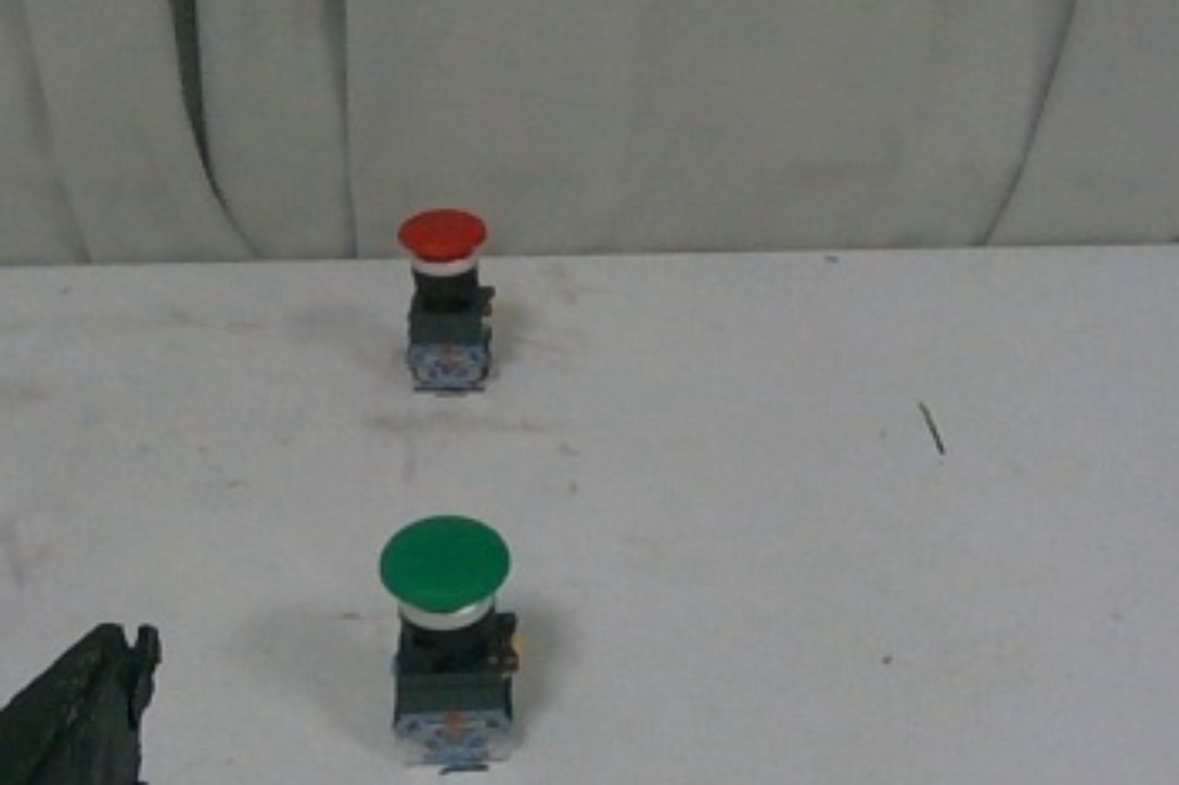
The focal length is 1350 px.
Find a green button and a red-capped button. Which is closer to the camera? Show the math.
Green button: pixel (446, 564), depth ≈ 39.4 cm
Red-capped button: pixel (439, 237), depth ≈ 57.6 cm
Comparison: 39.4 < 57.6
Closer to the camera: green button
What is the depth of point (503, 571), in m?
0.393
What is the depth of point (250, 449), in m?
0.575
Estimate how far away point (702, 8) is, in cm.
62.8
